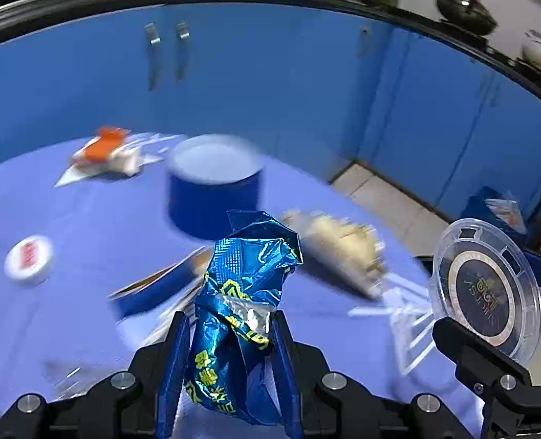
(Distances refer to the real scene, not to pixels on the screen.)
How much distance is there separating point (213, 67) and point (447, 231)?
20.80 inches

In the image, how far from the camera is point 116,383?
0.213ft

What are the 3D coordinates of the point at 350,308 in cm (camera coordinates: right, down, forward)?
(5.6, 6.0, 20.7)

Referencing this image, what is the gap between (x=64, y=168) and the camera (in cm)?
27.5

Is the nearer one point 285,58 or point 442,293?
point 442,293

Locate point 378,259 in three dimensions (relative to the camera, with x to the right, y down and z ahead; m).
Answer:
(0.076, 0.026, 0.210)

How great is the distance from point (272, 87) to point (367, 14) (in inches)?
20.42

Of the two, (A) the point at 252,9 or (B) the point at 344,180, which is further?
(B) the point at 344,180

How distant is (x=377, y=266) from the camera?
8.22 inches

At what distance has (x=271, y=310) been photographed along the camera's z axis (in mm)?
103

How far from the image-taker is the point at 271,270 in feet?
0.36

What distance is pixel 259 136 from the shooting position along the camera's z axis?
786 mm

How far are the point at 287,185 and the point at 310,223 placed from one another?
0.10 metres

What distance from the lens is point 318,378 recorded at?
7.5 centimetres

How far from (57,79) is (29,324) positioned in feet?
1.10

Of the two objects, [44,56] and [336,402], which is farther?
[44,56]

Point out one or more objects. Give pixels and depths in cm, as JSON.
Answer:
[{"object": "orange-and-white wrapper", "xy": [104, 157], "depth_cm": 25.2}, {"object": "small white cap", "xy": [28, 258], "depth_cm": 17.4}, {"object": "blue tin", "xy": [213, 186], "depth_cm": 20.4}, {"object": "crumpled blue foil wrapper", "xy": [242, 318], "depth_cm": 9.8}]

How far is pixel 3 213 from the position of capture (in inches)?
8.49
